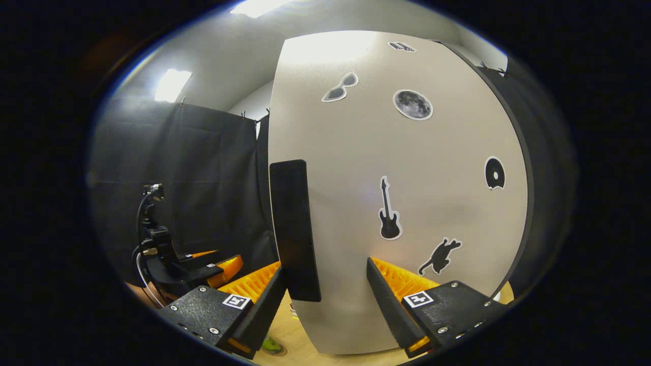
Input: Is the distance from the camera to the pale cabinet door at <406, 204> greater than the distance to the spot at pixel <214, 215>? (Y/N)
Output: N.
Input: Depth to the spot at pixel <195, 243>, please.
Output: 77.9 centimeters.
Input: How much distance separates the camera from the spot at pixel <338, 152>?
Output: 16.5 centimeters.
Input: how far away is the spot at pixel <203, 99> from the camera in this shot
Output: 142.7 centimeters.
Input: Which sits in front relative to the camera, the spot at pixel <359, 264> or the spot at pixel <201, 241>?
Output: The spot at pixel <359, 264>.
Input: Find the distance between the spot at pixel <425, 262> and the camera.
Output: 12.6 centimeters.
Input: How far is it from the spot at pixel <203, 99> over to the pale cabinet door at <406, 204>?
Output: 259.5 centimeters.
Input: What's the as-the-crow-flies distance from the spot at pixel <338, 152> to the spot at pixel <214, 215>?
Output: 94.6 centimeters.
